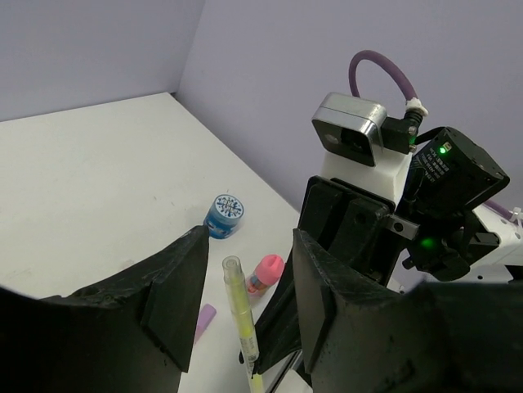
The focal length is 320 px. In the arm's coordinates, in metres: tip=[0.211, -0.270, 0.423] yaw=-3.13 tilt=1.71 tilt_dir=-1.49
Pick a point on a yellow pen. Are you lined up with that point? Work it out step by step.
Yellow pen: pixel (233, 274)
Going straight down, the gripper lands: below the picture
Offset right in the picture ≈ -0.002 m
Offset up in the picture ≈ -0.016 m (as if seen from straight overhead; perspective puts the point's pixel above the landing spot)
Picture right, in the arm's axes = (cos(yaw), sin(yaw)) = (cos(-3.13), sin(-3.13)) = (-1.000, -0.012)
Picture up, in the arm's axes = (-sin(yaw), cos(yaw)) = (0.012, -1.000)
Move = offset right × picture right + offset up × picture up = -0.002 × (-1.000, -0.012) + (-0.016) × (0.012, -1.000) = (0.002, 0.016) m
Target = tip + move = (0.211, -0.270) + (0.002, 0.016) = (0.213, -0.254) m
Length of the move = √(0.002² + 0.016²) = 0.016 m
Lined up (within 0.02 m)? 0.016 < 0.02, so yes
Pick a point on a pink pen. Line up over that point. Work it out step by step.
Pink pen: pixel (207, 311)
Going straight down, the gripper lands: below the picture
Offset right in the picture ≈ 0.092 m
Offset up in the picture ≈ 0.176 m
Picture right, in the arm's axes = (cos(yaw), sin(yaw)) = (cos(-3.13), sin(-3.13)) = (-1.000, -0.012)
Picture up, in the arm's axes = (-sin(yaw), cos(yaw)) = (0.012, -1.000)
Move = offset right × picture right + offset up × picture up = 0.092 × (-1.000, -0.012) + 0.176 × (0.012, -1.000) = (-0.090, -0.177) m
Target = tip + move = (0.211, -0.270) + (-0.090, -0.177) = (0.121, -0.447) m
Length of the move = √((-0.090)² + (-0.177)²) = 0.199 m
Already lined up (within 0.02 m)? 0.199 ≥ 0.02, so no
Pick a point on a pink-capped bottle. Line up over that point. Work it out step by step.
Pink-capped bottle: pixel (267, 273)
Going straight down, the gripper lands: below the picture
Offset right in the picture ≈ 0.153 m
Offset up in the picture ≈ 0.205 m
Picture right, in the arm's axes = (cos(yaw), sin(yaw)) = (cos(-3.13), sin(-3.13)) = (-1.000, -0.012)
Picture up, in the arm's axes = (-sin(yaw), cos(yaw)) = (0.012, -1.000)
Move = offset right × picture right + offset up × picture up = 0.153 × (-1.000, -0.012) + 0.205 × (0.012, -1.000) = (-0.151, -0.207) m
Target = tip + move = (0.211, -0.270) + (-0.151, -0.207) = (0.060, -0.477) m
Length of the move = √((-0.151)² + (-0.207)²) = 0.256 m
Already lined up (within 0.02 m)? 0.256 ≥ 0.02, so no
